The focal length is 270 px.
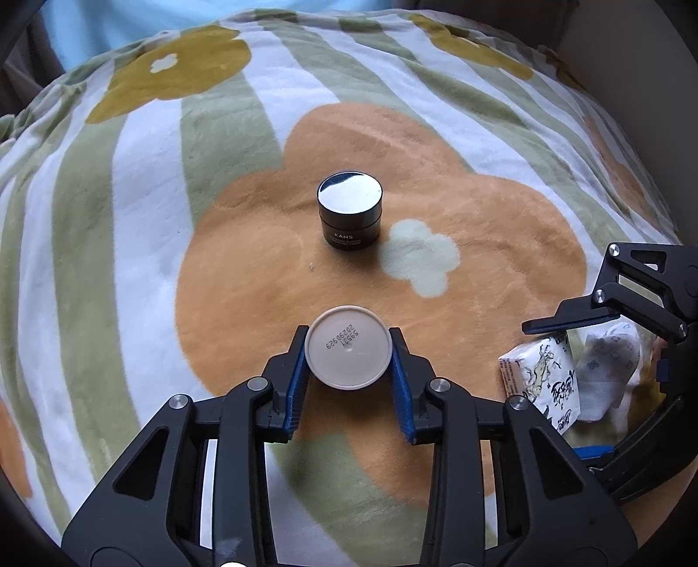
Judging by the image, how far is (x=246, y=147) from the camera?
16.9cm

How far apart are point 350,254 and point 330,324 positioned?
0.054m

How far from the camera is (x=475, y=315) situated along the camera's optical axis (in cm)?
13.5

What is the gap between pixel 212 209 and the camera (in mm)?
153

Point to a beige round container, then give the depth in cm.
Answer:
[347,352], 9.9 cm

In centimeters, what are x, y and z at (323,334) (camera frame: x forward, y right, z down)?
(10.2, -1.1, 2.7)

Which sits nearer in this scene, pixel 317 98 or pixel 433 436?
pixel 433 436

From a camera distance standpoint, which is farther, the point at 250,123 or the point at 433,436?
the point at 250,123

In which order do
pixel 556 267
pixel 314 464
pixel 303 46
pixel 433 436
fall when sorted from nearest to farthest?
pixel 433 436 → pixel 314 464 → pixel 556 267 → pixel 303 46

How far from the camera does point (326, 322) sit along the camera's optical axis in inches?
4.12

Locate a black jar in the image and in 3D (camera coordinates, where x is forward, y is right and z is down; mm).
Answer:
(349, 210), at (131, 0, -28)

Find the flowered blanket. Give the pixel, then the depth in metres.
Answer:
(244,271), 0.138 metres

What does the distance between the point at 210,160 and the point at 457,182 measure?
0.178 m

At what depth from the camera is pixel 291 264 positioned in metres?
0.143

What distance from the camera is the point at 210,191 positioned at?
0.511 ft

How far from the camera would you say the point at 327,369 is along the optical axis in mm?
96

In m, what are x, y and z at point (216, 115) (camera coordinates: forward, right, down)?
(0.179, -0.111, -0.126)

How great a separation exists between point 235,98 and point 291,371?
230 mm

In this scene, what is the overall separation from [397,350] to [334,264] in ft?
0.203

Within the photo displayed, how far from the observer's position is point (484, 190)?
0.580 ft
